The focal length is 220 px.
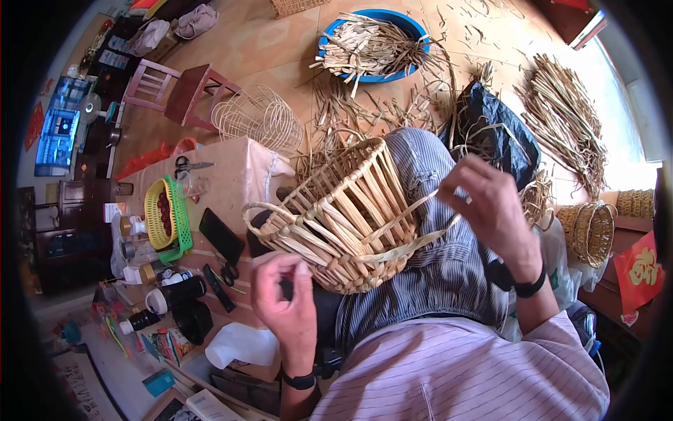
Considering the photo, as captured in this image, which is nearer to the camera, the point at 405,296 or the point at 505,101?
the point at 405,296

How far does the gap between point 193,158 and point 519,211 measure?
0.738 meters

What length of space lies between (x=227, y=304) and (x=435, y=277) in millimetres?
516

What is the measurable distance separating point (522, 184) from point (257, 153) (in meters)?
0.908

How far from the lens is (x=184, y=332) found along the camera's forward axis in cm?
49.6

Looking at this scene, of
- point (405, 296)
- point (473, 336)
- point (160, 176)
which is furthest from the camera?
point (160, 176)

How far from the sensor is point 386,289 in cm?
36.2

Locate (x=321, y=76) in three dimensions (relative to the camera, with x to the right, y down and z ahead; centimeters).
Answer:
(-9.3, -65.0, 85.0)

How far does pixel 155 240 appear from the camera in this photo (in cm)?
48.5

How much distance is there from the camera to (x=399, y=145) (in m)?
0.359

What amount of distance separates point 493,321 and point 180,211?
2.659 feet

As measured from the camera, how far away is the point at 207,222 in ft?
2.128

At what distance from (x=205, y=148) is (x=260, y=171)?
0.629 ft

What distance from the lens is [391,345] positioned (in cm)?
27.2

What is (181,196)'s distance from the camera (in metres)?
0.507

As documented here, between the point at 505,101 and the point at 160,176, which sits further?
the point at 505,101

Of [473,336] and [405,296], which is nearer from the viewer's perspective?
[473,336]

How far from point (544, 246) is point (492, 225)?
0.832 meters

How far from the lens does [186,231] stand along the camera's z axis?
50.3 centimetres

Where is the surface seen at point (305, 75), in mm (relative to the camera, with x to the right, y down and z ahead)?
(-174, -667, 859)

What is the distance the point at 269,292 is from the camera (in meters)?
0.223

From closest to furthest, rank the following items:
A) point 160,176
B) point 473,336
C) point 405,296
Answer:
point 473,336 < point 405,296 < point 160,176

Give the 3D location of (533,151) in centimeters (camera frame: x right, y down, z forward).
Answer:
(73.9, -24.9, 55.0)
